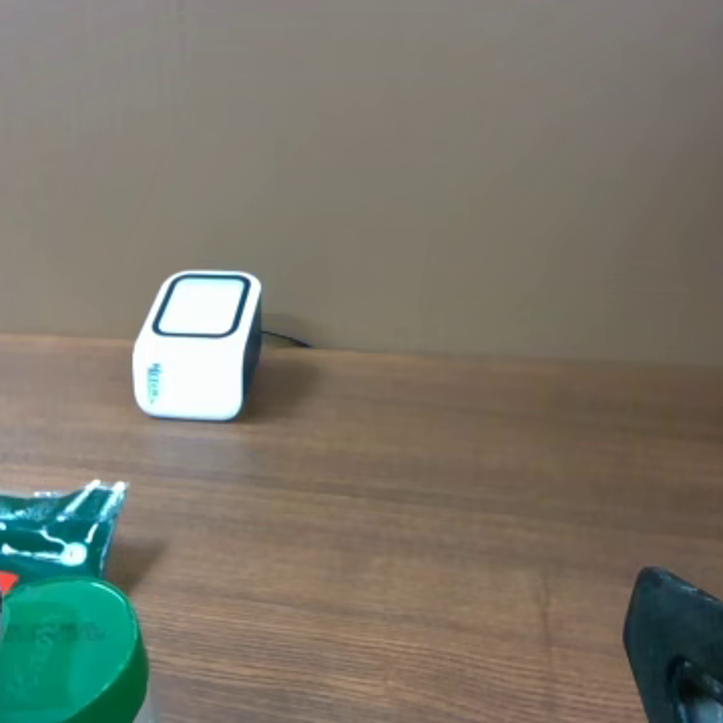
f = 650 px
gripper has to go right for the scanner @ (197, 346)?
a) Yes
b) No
b)
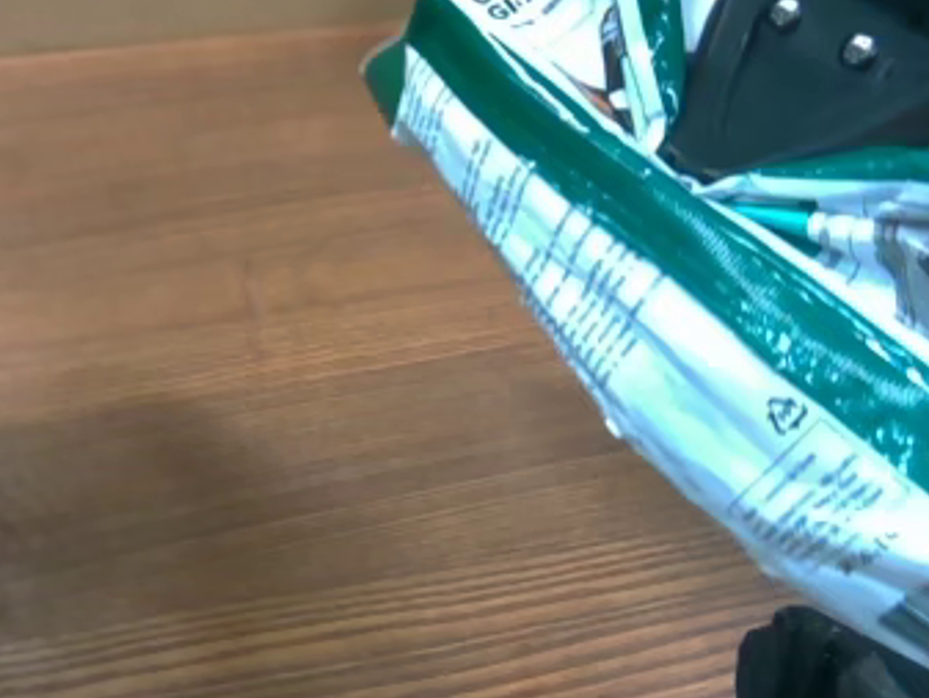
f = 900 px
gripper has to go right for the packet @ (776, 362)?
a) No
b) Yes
b)
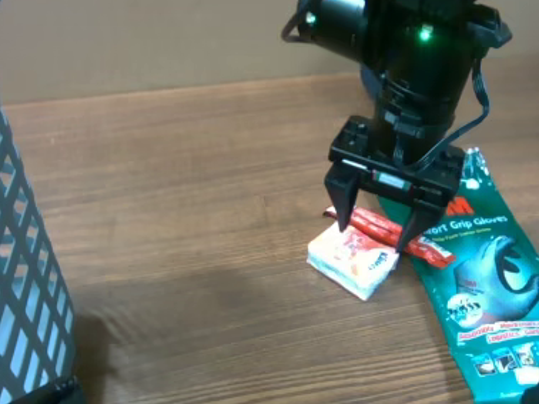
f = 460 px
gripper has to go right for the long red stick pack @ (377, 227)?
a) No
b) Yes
b)
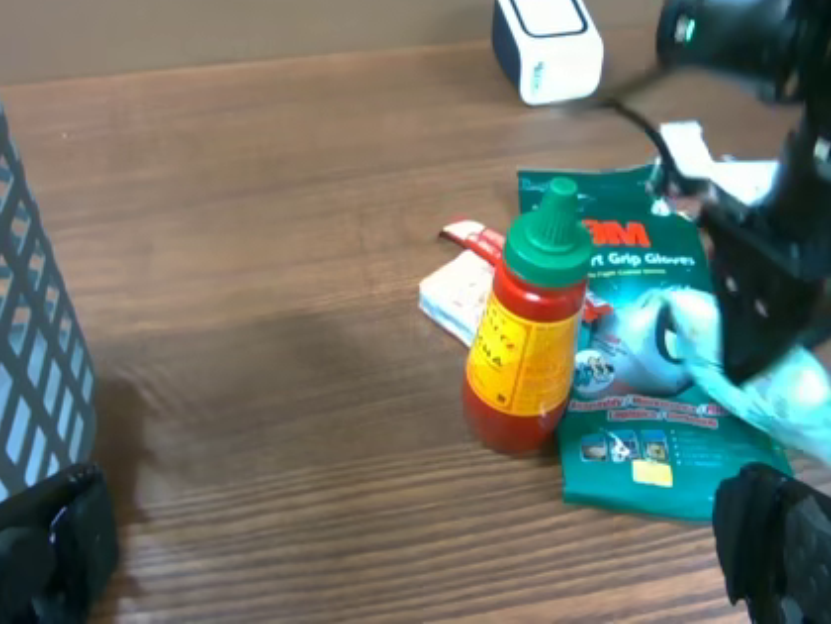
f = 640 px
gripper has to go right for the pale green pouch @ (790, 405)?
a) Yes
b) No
a)
